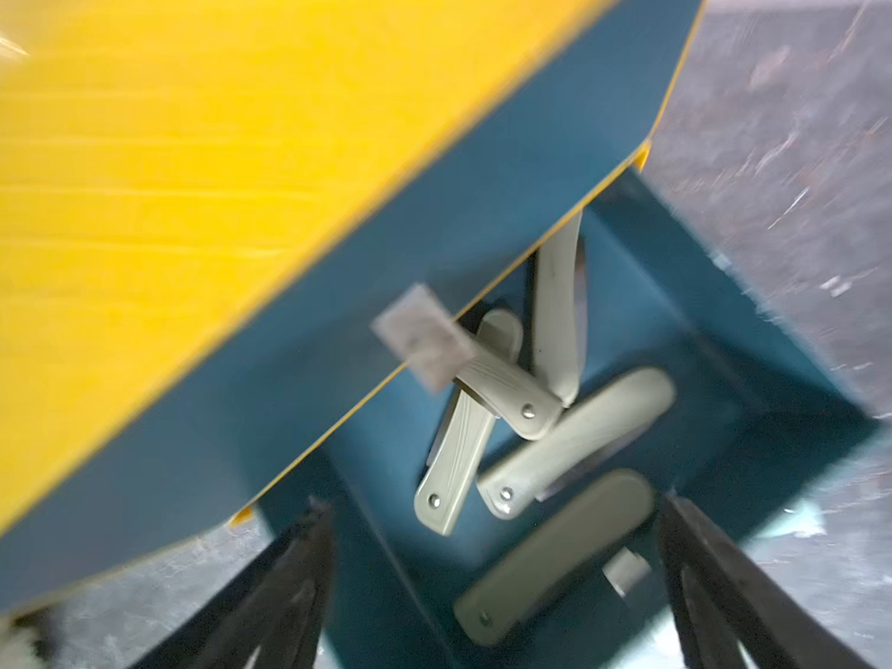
Prompt: does the drawer at (759, 423) fall within 11 cm of gripper tips
A: No
B: Yes
Response: A

